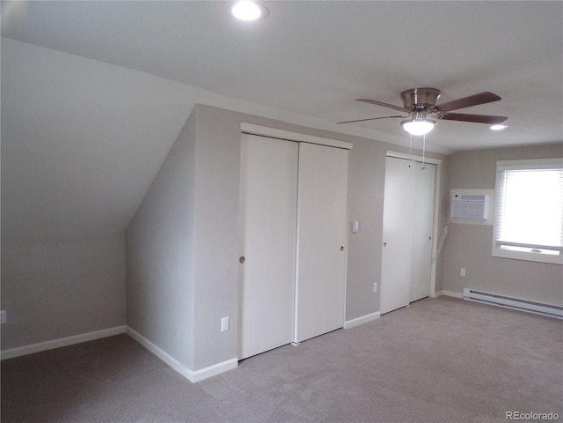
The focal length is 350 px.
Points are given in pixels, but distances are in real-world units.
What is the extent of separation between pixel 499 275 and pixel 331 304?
2807 mm

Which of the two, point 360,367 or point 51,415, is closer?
point 51,415

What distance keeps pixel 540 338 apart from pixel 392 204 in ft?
7.04

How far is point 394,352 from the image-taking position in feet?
11.1

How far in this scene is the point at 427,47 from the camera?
1.80 meters

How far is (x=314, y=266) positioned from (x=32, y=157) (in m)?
2.58

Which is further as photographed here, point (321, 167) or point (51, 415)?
point (321, 167)

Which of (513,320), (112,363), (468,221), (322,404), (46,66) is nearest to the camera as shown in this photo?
(46,66)

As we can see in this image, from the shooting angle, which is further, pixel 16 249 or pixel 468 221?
pixel 468 221

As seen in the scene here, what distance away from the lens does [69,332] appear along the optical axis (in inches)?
134

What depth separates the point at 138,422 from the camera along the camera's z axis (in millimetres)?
2266

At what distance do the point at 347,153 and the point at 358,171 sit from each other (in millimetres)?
259

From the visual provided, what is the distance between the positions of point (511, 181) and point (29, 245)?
19.0 ft

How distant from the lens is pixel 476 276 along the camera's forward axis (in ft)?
17.2

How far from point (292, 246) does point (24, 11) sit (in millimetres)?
2601

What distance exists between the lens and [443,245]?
5.54m

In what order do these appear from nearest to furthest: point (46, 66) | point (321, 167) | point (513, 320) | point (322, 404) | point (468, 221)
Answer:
point (46, 66) → point (322, 404) → point (321, 167) → point (513, 320) → point (468, 221)

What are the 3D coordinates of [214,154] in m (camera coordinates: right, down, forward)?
(-0.53, -0.45, 2.79)

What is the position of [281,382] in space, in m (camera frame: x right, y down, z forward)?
(0.00, 1.35, 2.78)

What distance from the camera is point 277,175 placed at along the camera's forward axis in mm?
3295

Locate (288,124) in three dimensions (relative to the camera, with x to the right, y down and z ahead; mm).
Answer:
(62, -815, 3312)

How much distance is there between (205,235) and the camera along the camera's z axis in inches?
109

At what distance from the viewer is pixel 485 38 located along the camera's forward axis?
5.52 ft
